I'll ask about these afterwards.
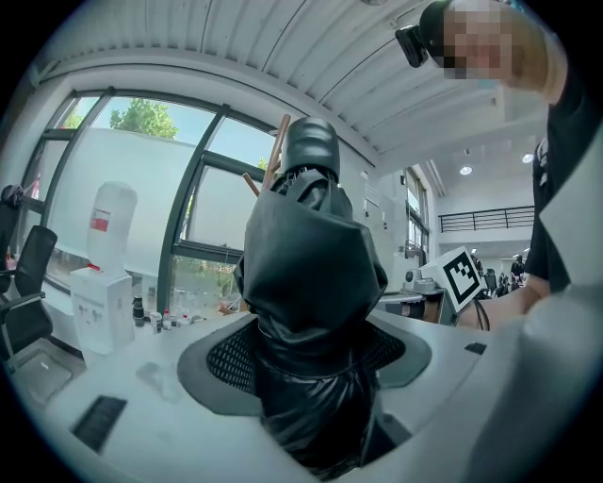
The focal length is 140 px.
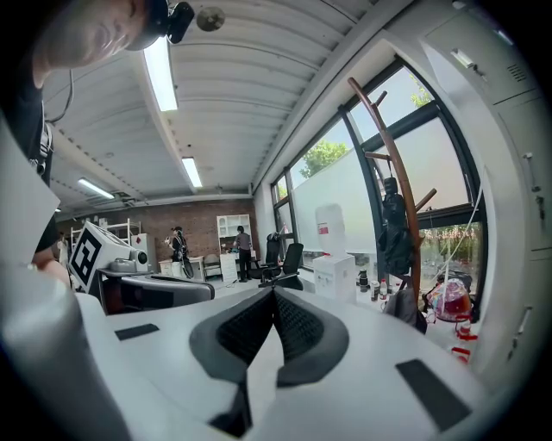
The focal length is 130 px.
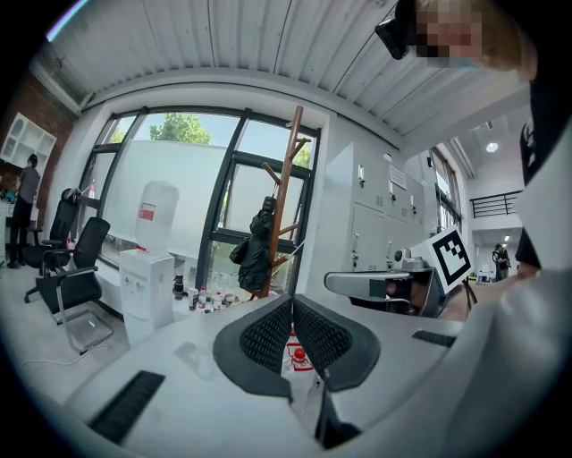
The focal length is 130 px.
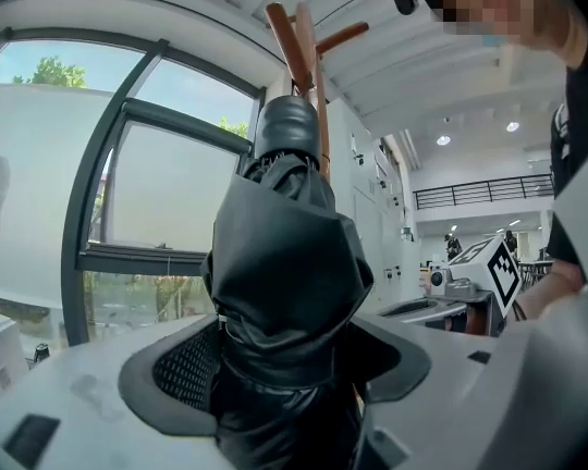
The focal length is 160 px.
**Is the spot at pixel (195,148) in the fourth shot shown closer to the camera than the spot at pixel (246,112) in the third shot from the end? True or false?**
true

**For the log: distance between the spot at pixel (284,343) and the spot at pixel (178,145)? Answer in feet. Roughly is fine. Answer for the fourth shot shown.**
4 feet

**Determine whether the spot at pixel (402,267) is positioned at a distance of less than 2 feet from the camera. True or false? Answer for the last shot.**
false

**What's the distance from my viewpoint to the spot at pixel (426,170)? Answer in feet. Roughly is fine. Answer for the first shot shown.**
14 feet

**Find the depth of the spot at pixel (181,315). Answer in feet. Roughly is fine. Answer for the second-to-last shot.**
3 feet

